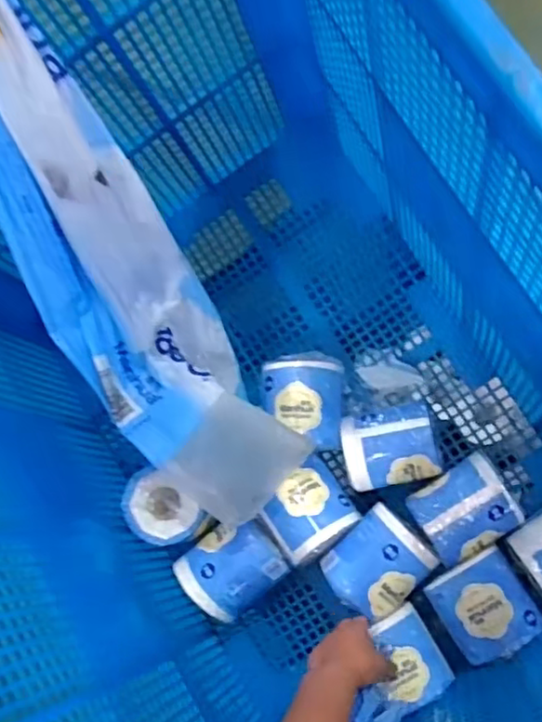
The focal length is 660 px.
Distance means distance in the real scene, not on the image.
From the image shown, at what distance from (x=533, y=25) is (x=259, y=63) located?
1.189 metres

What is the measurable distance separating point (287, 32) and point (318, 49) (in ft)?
0.150

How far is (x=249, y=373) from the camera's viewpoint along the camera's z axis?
942 mm

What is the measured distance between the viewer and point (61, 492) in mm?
768

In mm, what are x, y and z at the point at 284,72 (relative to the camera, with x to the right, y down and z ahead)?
(21, -344, 887)

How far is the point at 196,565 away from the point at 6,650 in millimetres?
304

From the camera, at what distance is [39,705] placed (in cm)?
50.1

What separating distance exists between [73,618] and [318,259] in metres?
0.578

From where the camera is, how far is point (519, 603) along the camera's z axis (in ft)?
2.290

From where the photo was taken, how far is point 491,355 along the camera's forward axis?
0.844 metres

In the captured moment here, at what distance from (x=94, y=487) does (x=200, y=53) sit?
0.521 meters

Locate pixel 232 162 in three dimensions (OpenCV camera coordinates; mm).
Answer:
(-49, -268, 994)

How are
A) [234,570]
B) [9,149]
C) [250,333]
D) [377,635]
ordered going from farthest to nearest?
1. [250,333]
2. [234,570]
3. [377,635]
4. [9,149]

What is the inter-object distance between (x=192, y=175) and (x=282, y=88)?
164 millimetres

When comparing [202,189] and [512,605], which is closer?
[512,605]

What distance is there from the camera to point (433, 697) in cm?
68.2

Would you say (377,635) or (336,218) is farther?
(336,218)

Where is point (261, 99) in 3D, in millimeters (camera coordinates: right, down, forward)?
(-7, -325, 922)

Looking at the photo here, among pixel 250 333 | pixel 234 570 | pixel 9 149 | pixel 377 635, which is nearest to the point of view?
pixel 9 149

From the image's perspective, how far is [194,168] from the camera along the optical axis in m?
0.967

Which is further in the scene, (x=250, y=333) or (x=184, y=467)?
(x=250, y=333)

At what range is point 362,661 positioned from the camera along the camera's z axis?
613 mm

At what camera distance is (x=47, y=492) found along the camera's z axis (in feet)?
2.432
